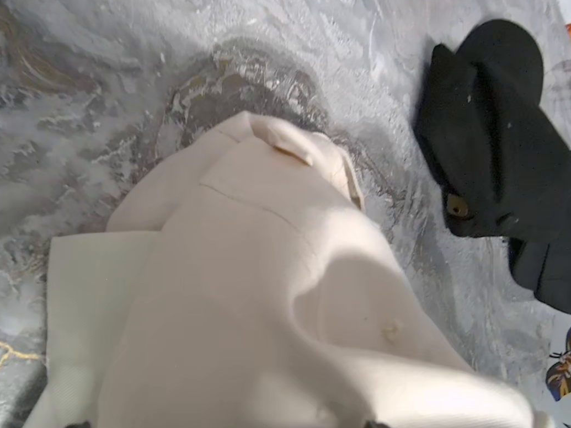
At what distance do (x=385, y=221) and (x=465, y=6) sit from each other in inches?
8.69

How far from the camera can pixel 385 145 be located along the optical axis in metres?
0.307

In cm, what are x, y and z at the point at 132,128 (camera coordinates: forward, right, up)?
(16.2, -7.0, 3.6)

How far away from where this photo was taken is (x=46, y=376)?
13.7 centimetres

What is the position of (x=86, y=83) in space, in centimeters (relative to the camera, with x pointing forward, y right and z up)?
(14.7, -8.4, 5.1)

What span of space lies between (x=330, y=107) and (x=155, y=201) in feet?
0.483

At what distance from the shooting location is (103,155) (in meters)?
0.153

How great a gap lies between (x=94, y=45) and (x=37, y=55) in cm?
2.3

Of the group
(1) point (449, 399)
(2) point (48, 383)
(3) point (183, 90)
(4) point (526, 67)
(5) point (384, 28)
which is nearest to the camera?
(1) point (449, 399)

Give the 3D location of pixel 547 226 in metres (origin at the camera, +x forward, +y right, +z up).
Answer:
(0.368, 0.226, -0.012)

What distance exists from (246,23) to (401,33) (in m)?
0.157

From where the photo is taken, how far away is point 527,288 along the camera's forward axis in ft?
1.835

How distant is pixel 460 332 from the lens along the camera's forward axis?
1.386 ft

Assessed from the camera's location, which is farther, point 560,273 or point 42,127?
point 560,273

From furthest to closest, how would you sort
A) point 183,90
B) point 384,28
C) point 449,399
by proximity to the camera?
point 384,28
point 183,90
point 449,399

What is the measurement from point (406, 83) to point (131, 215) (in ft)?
0.835

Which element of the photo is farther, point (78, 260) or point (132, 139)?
point (132, 139)

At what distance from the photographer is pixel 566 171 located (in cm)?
35.3

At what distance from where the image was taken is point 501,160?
322 mm

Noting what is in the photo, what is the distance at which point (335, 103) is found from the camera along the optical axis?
26.2cm

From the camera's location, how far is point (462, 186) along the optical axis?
0.332 metres

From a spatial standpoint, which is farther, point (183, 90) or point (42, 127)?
point (183, 90)

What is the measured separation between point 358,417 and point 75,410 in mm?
113
